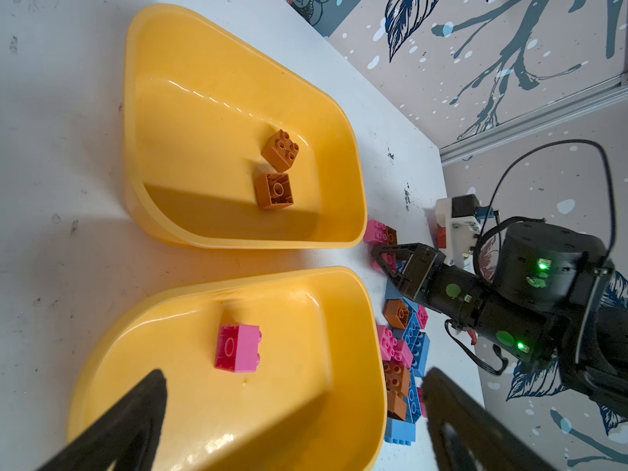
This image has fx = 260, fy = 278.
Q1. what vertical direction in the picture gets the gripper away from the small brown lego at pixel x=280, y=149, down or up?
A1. down

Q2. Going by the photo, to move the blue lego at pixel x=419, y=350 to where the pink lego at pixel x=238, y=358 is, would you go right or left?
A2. left

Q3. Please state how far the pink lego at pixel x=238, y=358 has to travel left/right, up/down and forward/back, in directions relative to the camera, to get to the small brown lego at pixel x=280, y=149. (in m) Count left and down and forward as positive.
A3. -0.027, -0.171, +0.092

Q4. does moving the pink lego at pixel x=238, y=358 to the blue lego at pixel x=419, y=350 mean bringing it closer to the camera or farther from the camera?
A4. farther

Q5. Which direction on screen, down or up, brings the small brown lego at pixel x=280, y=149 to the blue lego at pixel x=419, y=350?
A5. down

